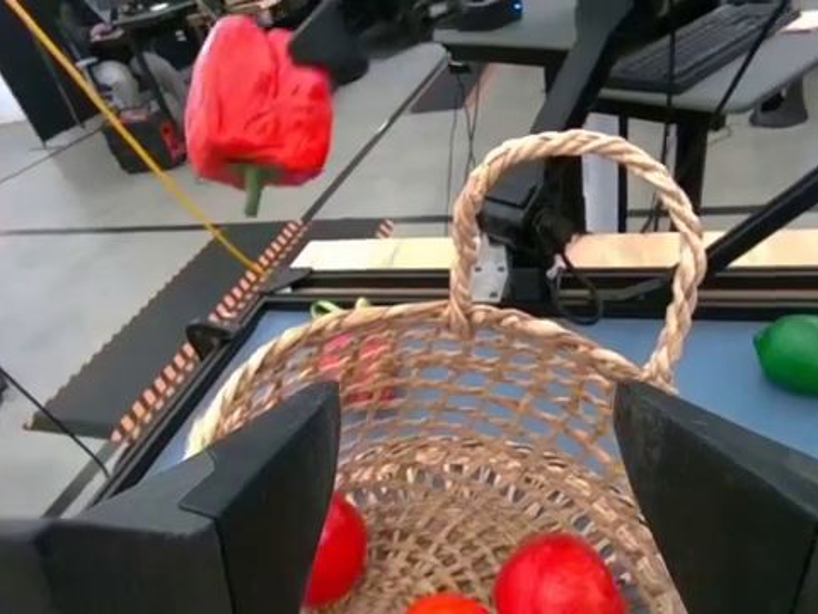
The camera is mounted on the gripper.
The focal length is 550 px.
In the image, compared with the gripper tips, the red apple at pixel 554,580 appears lower.
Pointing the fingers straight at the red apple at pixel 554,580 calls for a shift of 6 cm right and 20 cm down.
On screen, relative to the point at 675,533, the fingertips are higher.
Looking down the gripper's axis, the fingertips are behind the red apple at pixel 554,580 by 15 cm.
